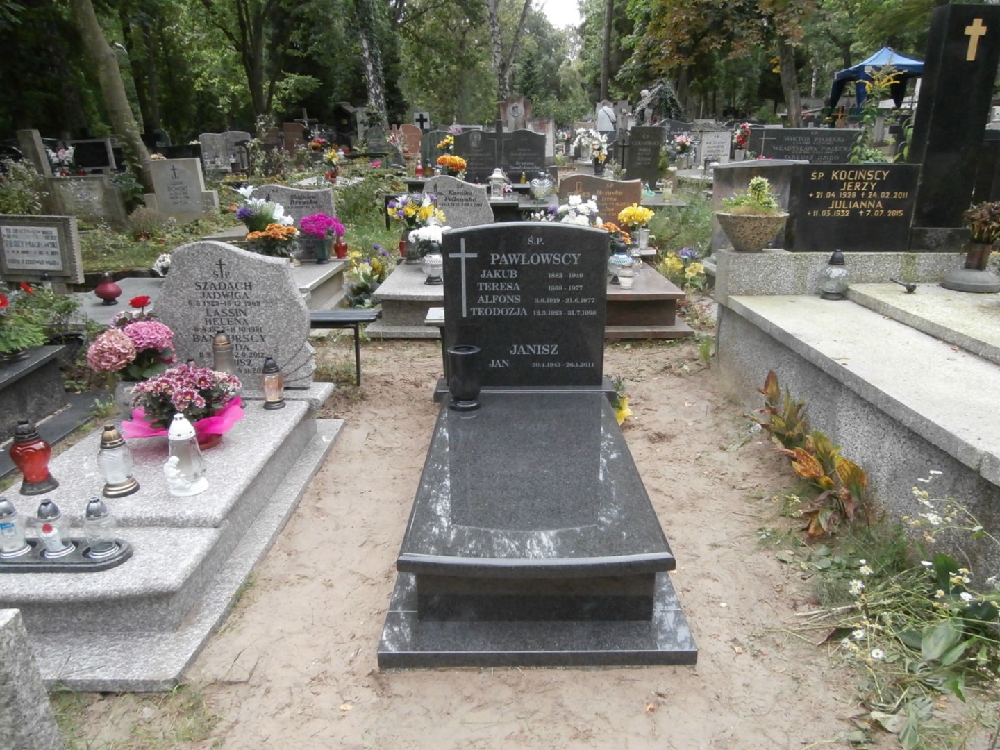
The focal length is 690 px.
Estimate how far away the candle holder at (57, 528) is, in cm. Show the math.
Endpoints: (45, 498), (59, 557)
True span ≈ 20.2 cm
Apparent span = sqrt((59 - 45)^2 + (557 - 498)^2) = 61 px
Depth = focal length * true span / apparent span = 690 * 20.2 / 61 = 228.5 cm
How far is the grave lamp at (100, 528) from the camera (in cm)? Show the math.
Endpoints: (95, 497), (103, 559)
True span ≈ 19.7 cm
Apparent span = sqrt((103 - 95)^2 + (559 - 497)^2) = 63 px
Depth = focal length * true span / apparent span = 690 * 19.7 / 63 = 215.8 cm
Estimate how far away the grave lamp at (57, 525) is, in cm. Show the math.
Endpoints: (45, 498), (59, 557)
True span ≈ 20.3 cm
Apparent span = sqrt((59 - 45)^2 + (557 - 498)^2) = 61 px
Depth = focal length * true span / apparent span = 690 * 20.3 / 61 = 229.6 cm
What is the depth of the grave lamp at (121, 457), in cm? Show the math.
Endpoints: (110, 424), (122, 497)
True span ≈ 26.5 cm
Apparent span = sqrt((122 - 110)^2 + (497 - 424)^2) = 74 px
Depth = focal length * true span / apparent span = 690 * 26.5 / 74 = 247.1 cm
